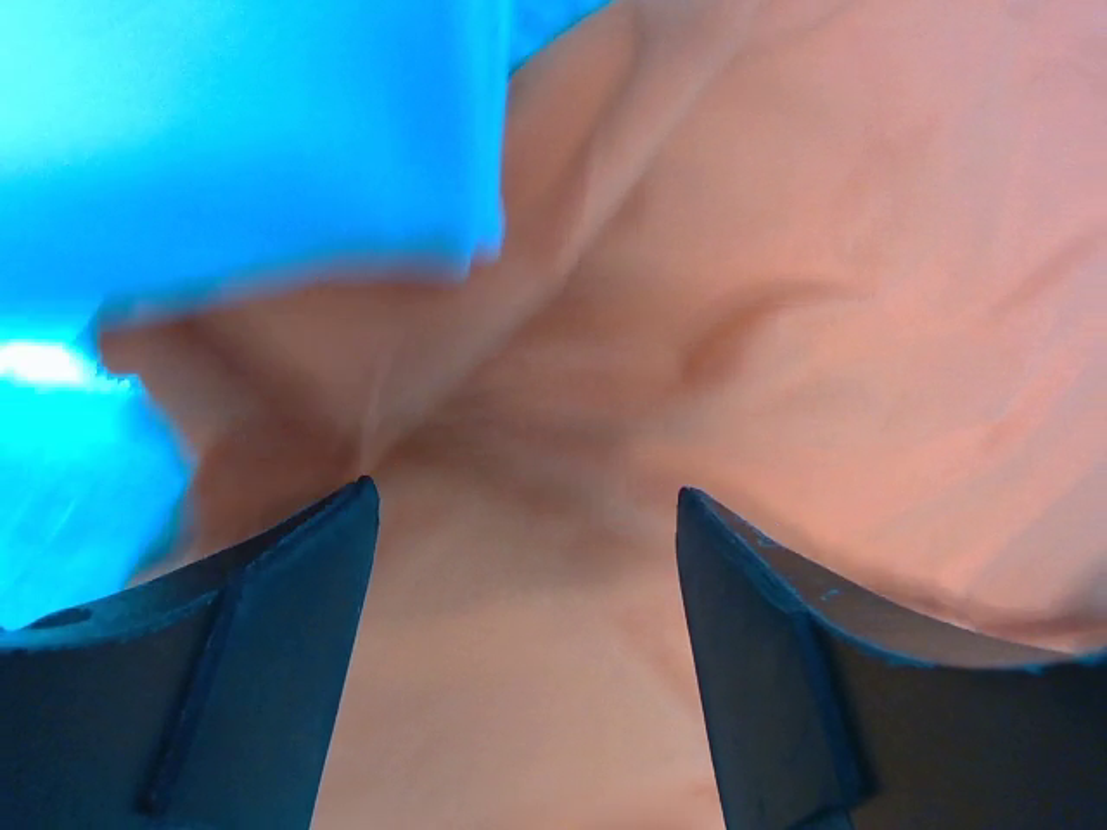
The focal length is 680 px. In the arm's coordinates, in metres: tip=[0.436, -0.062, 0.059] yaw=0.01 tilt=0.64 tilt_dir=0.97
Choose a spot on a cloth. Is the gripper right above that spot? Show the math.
Cloth: pixel (793, 284)
Where the gripper would land: (470, 431)
Offset right in the picture ≈ 0.102 m
Offset up in the picture ≈ 0.034 m
Picture right, in the arm's axes = (cos(yaw), sin(yaw)) = (cos(0.01), sin(0.01)) = (1.000, 0.010)
Picture up, in the arm's axes = (-sin(yaw), cos(yaw)) = (-0.010, 1.000)
Move = offset right × picture right + offset up × picture up = 0.102 × (1.000, 0.010) + 0.034 × (-0.010, 1.000) = (0.102, 0.035) m
Goal = tip + move = (0.436, -0.062) + (0.102, 0.035) = (0.538, -0.027) m
Length of the move = √(0.102² + 0.035²) = 0.108 m
Lined up (within 0.02 m)? 0.108 ≥ 0.02, so no
